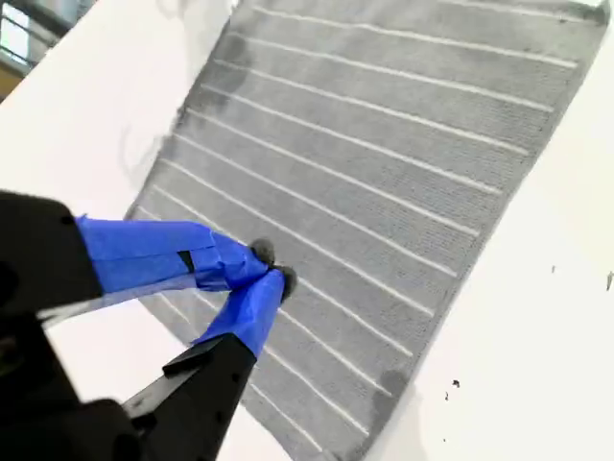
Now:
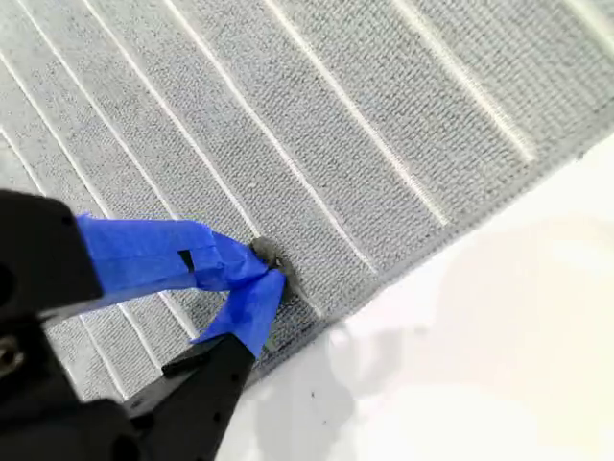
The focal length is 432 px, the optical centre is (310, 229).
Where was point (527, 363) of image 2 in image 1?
[589, 441]
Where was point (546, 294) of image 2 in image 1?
[598, 392]
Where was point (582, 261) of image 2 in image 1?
out of view
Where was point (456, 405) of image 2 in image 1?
out of view
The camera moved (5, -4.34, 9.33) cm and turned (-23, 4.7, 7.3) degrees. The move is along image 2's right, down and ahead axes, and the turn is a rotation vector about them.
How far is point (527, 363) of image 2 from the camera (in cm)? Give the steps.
Match in image 1: (589, 441)
Lens distortion: small
With the camera's turn undone = (589, 441) rotated by (23, -4.7, -7.3) degrees = (531, 219)
Shift in y = 219 − 363 = -144 px
Pixels from centre = 219 − 229 = -10 px
Depth = (focal length × move down − pixels from centre × move ahead) / shift = (432 × (-4.34) − (-10) × 9.33) / (-144) = (-1874.88 − (-93.3)) / (-144) = -1781.58 / (-144) = 12.4 cm
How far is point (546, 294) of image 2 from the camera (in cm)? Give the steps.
Match in image 1: (598, 392)
Lens distortion: small
With the camera's turn undone = (598, 392) rotated by (23, -4.7, -7.3) degrees = (543, 177)
Shift in y = 177 − 294 = -117 px
Pixels from centre = 177 − 229 = -52 px
Depth = (focal length × move down − pixels from centre × move ahead) / shift = (432 × (-4.34) − (-52) × 9.33) / (-117) = (-1874.88 − (-485.16)) / (-117) = -1389.72 / (-117) = 11.9 cm
